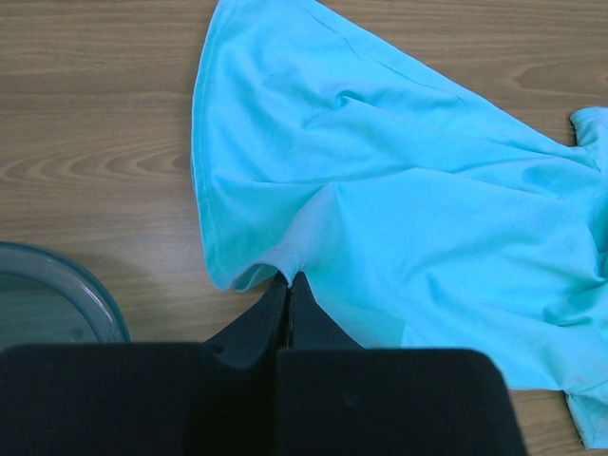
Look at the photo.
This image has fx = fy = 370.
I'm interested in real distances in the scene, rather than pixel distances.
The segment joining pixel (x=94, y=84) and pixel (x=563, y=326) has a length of 17.8 inches.
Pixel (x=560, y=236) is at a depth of 13.1 inches.
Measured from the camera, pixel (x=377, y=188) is 12.4 inches away.
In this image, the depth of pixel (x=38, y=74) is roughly 11.4 inches.
